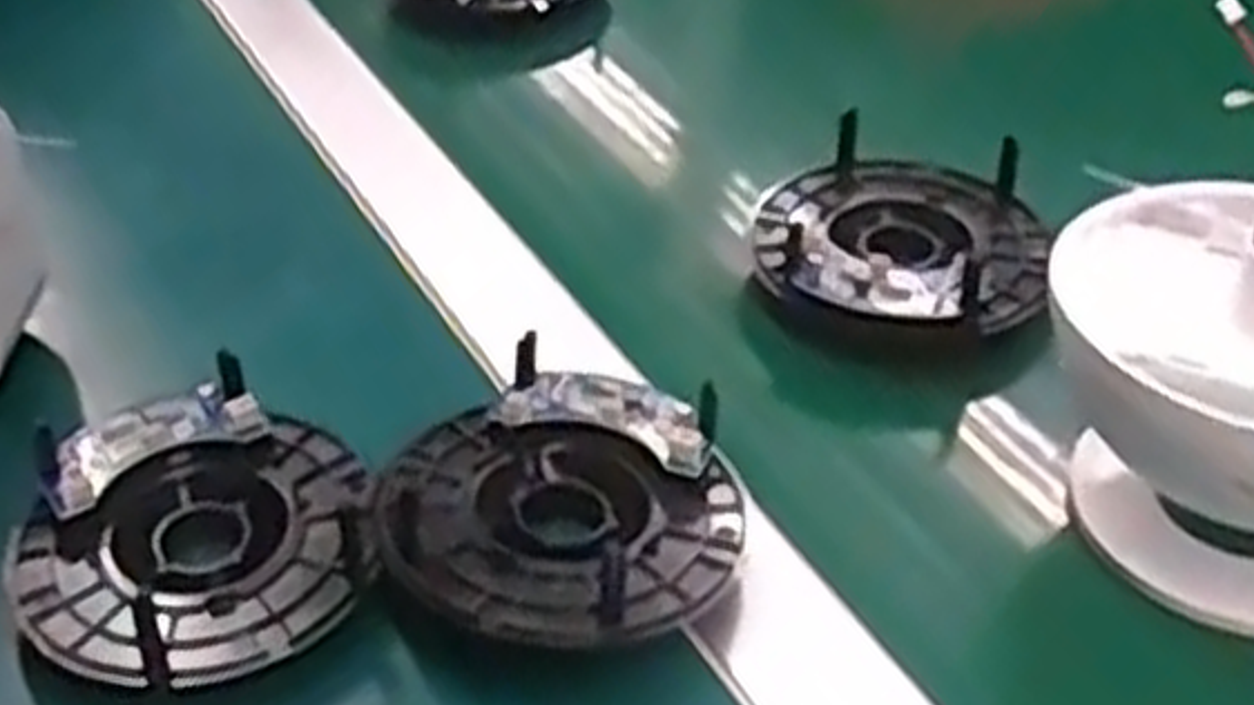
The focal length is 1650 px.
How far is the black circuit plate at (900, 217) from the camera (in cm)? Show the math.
Endpoints: (751, 231), (1052, 233)
Physical size ≈ 10.3 cm
Size in the image = √((1052 - 751)² + (233 - 231)²) = 301 px
Distance = focal length · physical size / size in the image = 1650 · 10.3 / 301 = 56.5 cm
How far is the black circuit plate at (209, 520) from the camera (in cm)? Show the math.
Endpoints: (3, 566), (371, 566)
Physical size ≈ 10.2 cm
Size in the image = 371 - 3 = 368 px
Distance = focal length · physical size / size in the image = 1650 · 10.2 / 368 = 45.7 cm
